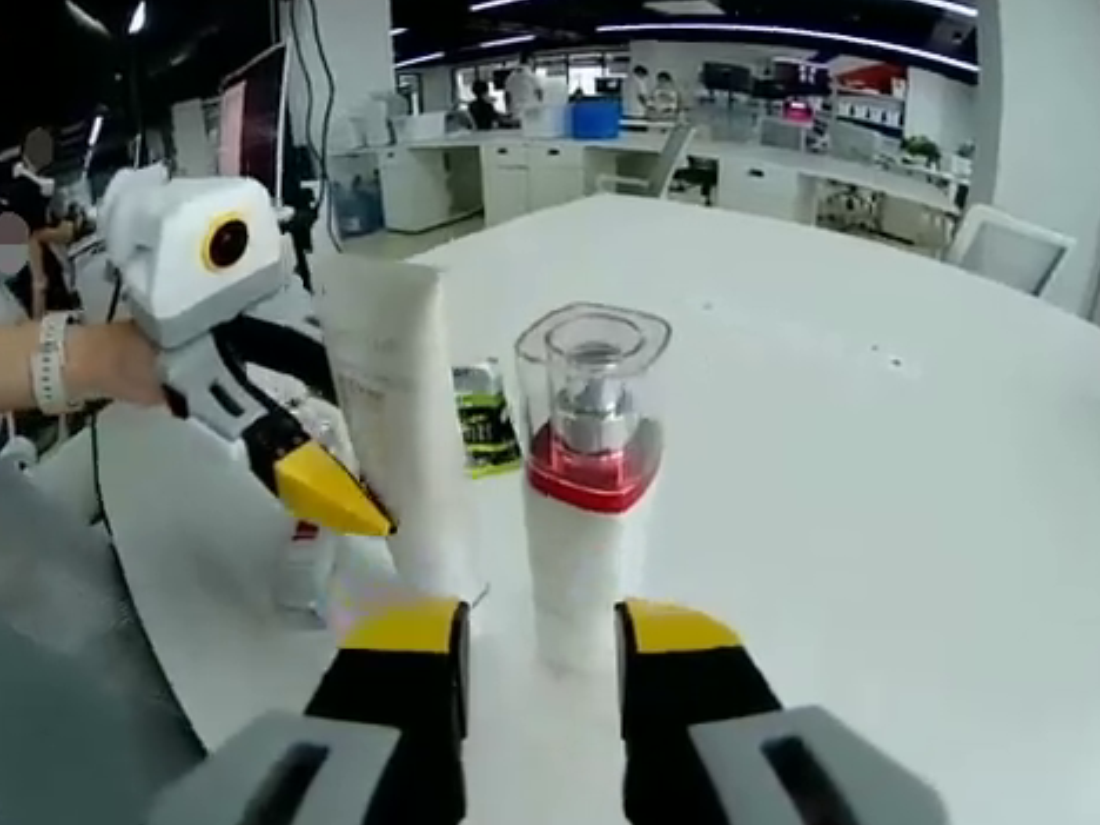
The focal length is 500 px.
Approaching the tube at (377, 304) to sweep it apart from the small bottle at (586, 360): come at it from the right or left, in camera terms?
right

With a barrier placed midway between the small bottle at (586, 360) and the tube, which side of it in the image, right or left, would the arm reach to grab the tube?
left

